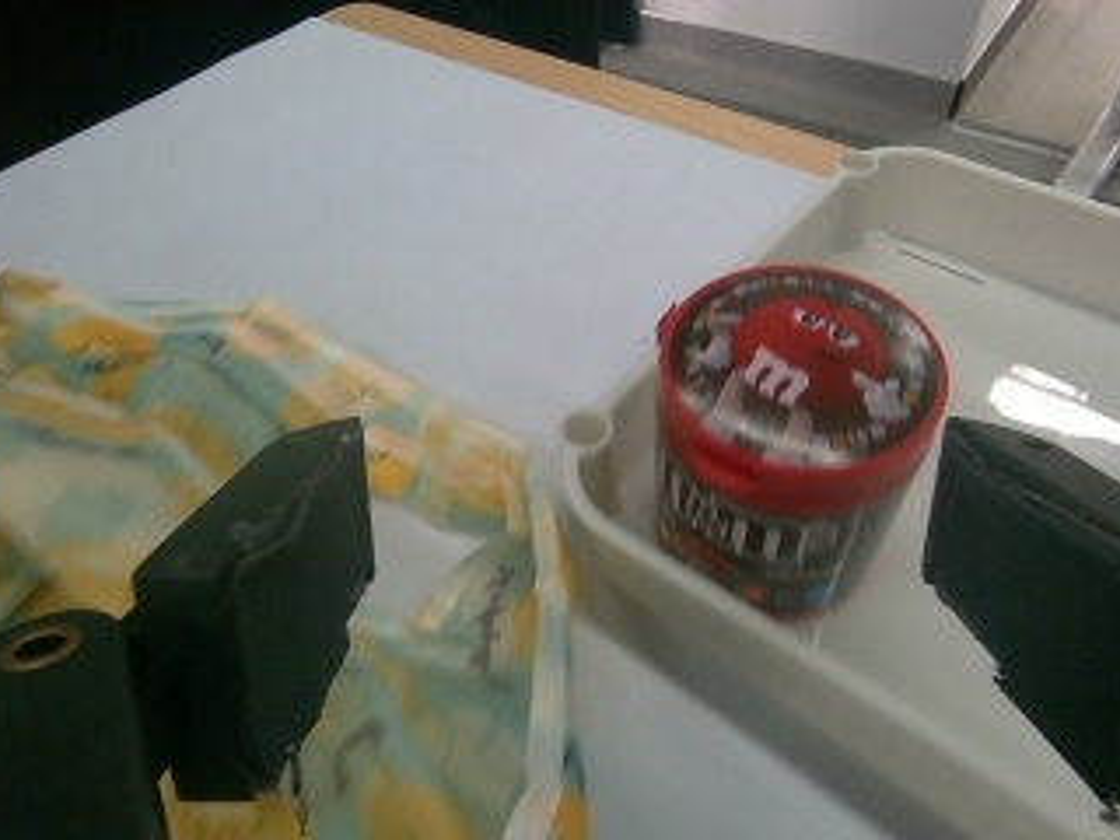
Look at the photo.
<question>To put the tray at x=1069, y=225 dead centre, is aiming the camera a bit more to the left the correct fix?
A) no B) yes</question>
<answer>A)</answer>
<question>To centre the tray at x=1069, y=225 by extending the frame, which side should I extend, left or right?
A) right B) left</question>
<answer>A)</answer>
